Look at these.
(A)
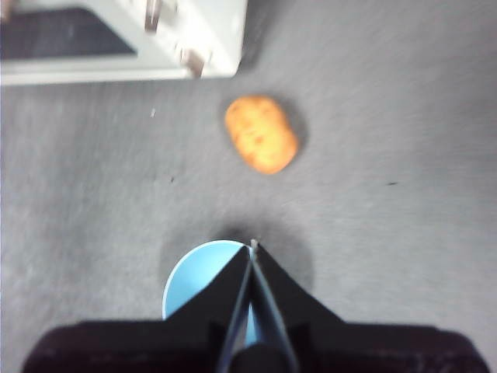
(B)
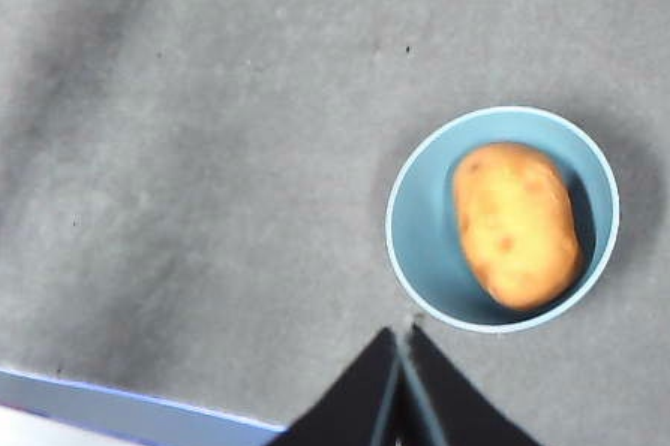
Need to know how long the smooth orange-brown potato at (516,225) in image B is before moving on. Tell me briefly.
8.8 cm end to end.

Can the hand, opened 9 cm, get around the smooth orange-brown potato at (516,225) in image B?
yes

